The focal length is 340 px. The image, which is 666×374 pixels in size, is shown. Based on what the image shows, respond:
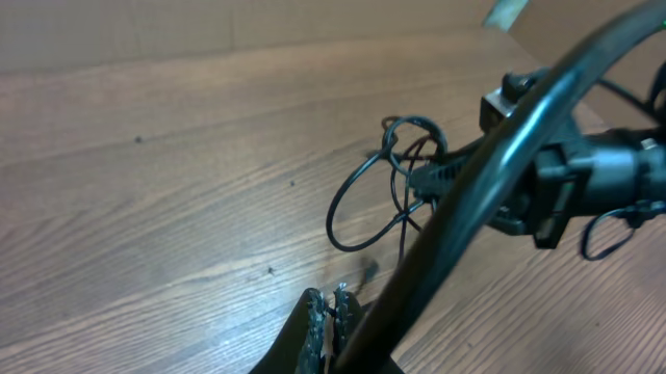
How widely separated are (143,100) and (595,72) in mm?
555

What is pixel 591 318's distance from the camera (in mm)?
470

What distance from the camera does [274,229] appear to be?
430 mm

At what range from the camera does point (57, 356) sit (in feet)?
1.014

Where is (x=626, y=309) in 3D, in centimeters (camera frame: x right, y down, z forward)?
(43.1, 17.9, 49.3)

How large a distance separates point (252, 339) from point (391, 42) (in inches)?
25.67

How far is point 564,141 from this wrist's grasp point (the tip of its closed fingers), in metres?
0.172

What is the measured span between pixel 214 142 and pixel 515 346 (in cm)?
48.1

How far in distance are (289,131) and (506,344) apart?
41.6 centimetres

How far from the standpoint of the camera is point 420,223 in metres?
0.490

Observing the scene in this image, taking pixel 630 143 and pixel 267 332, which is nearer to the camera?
pixel 630 143

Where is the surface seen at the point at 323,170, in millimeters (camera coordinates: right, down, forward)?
(-16, -25, 500)

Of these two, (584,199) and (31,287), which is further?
(31,287)

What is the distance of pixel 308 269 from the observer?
0.412 metres

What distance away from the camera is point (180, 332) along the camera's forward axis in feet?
1.123

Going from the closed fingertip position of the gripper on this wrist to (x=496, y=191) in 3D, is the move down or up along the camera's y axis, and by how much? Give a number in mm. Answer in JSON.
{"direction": "up", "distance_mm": 33}

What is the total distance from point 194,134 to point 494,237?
1.535 ft

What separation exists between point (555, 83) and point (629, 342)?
59.6cm

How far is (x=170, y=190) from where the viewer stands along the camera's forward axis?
42.5 centimetres

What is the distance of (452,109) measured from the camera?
0.656 metres

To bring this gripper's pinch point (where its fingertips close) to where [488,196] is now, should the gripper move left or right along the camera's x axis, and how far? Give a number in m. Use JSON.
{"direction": "right", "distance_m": 0.025}

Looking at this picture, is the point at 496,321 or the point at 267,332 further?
the point at 496,321

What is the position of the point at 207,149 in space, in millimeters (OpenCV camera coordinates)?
(-177, -54, 473)

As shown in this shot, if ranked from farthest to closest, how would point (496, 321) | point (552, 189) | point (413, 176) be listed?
1. point (496, 321)
2. point (413, 176)
3. point (552, 189)

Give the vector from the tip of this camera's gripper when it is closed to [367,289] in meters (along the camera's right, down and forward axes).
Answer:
(0.042, 0.091, 0.320)

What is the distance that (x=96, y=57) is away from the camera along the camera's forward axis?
0.506 metres

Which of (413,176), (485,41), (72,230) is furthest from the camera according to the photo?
(485,41)
